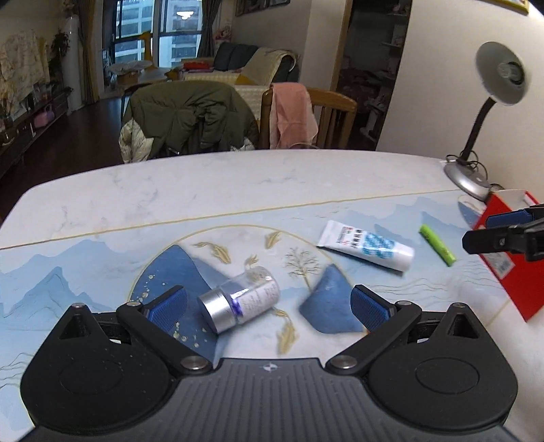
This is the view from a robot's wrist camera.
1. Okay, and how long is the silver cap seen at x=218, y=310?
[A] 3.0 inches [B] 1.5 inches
[B] 1.5 inches
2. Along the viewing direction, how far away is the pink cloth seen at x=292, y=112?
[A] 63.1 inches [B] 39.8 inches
[B] 39.8 inches
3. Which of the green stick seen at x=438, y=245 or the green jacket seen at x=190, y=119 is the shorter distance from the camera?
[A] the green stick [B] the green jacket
[A] the green stick
